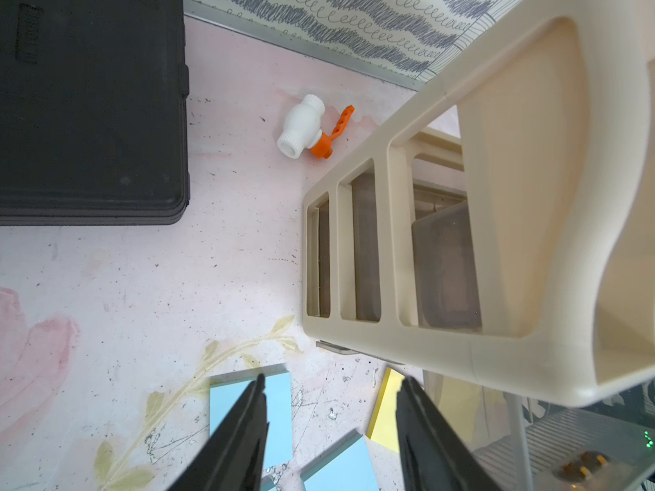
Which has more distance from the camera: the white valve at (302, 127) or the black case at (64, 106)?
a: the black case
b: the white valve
b

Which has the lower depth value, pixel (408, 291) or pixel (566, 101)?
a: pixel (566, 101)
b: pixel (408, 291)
a

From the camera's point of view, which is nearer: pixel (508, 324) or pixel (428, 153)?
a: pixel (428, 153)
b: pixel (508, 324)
b

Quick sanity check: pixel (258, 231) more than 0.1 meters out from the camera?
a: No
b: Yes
b

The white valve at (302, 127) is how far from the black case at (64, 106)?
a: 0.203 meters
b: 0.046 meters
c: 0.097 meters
a

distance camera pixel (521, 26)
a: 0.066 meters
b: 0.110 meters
b

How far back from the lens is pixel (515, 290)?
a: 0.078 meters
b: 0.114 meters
b

